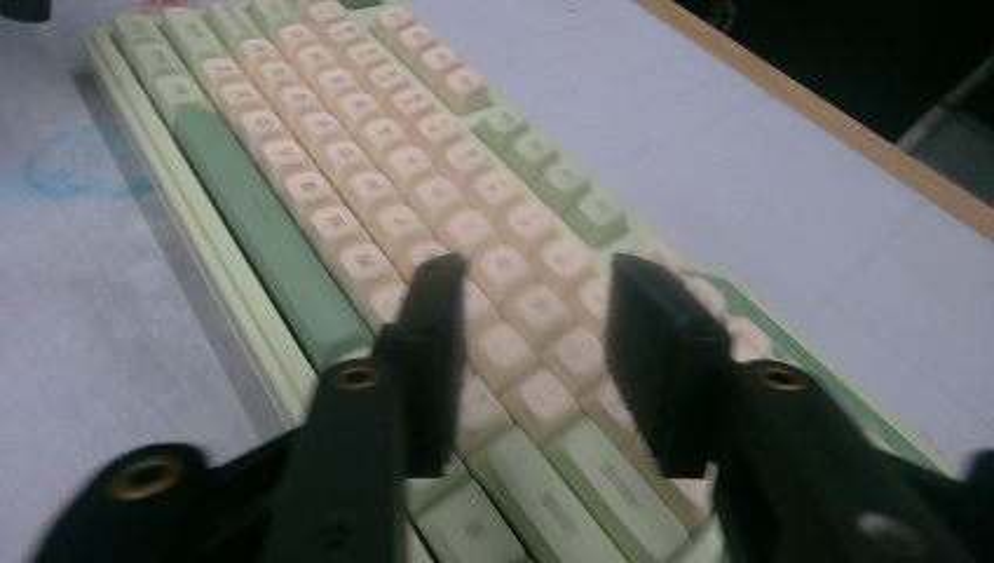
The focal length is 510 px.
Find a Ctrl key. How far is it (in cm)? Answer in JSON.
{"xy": [554, 524], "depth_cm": 12.3}
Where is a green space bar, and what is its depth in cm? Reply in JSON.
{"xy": [327, 324], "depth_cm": 14.5}
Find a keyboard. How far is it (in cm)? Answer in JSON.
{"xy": [343, 158], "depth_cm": 18.5}
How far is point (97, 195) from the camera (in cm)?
18.9
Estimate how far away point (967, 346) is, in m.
0.24
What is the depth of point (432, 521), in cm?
12.0
